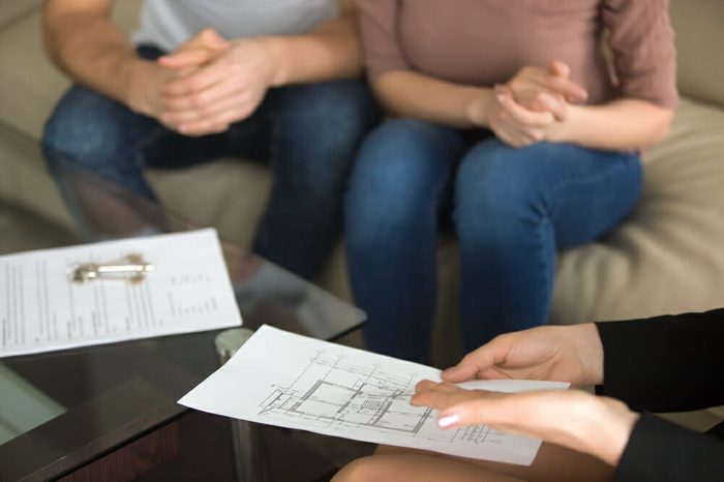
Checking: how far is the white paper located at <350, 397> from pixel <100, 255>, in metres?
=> 0.39
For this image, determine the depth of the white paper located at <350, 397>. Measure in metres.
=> 1.30
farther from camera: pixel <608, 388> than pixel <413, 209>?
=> no
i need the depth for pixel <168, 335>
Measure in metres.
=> 1.48
